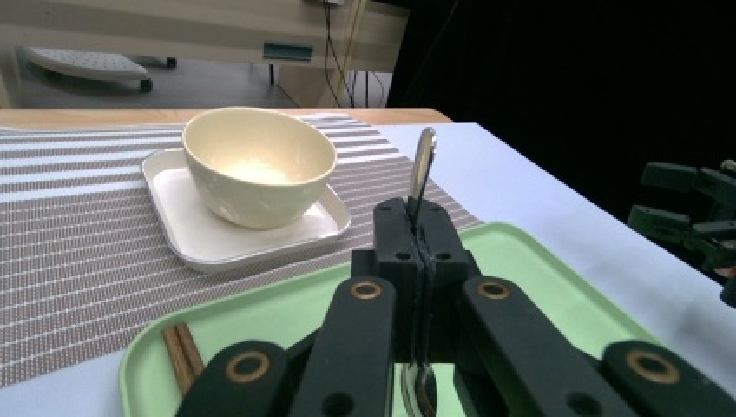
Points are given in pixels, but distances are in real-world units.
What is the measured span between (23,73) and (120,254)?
180.9 centimetres

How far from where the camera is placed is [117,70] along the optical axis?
1.525m

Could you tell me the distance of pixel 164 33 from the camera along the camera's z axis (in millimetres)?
1227

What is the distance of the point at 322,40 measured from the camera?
1.526m

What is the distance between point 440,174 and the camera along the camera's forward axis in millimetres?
491

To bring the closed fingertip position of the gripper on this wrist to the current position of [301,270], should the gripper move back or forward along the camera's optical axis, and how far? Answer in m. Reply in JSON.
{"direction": "forward", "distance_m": 0.181}

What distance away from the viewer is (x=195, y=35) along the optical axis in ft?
4.199

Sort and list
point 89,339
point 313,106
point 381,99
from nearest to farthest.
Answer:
1. point 89,339
2. point 313,106
3. point 381,99

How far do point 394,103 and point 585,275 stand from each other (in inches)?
49.95

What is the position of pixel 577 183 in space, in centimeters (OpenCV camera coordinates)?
(65.7, -7.6, 117.1)

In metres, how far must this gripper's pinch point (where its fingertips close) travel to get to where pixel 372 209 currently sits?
0.274

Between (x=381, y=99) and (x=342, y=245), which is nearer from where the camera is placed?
(x=342, y=245)

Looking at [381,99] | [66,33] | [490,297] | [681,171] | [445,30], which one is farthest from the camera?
[381,99]

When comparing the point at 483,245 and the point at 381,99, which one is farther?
the point at 381,99

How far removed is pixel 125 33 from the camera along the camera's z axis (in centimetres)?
117.3

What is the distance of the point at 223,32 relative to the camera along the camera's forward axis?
51.78 inches

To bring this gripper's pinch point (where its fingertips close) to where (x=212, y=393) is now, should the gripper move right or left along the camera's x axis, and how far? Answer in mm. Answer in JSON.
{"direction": "left", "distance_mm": 32}

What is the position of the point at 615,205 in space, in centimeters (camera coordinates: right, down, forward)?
(72.3, -0.5, 108.7)

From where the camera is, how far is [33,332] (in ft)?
0.670

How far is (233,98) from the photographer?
6.043 ft

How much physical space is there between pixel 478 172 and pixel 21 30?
1308 millimetres

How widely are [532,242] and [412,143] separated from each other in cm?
22.3

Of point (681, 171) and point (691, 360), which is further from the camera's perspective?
point (681, 171)

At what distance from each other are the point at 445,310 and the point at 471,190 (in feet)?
1.376

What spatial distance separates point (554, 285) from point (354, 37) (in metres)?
1.485

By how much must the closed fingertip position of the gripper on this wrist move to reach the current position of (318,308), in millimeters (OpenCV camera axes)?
(-45, 65, 154)

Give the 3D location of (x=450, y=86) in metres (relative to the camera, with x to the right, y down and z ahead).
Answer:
(0.332, -0.485, 1.499)
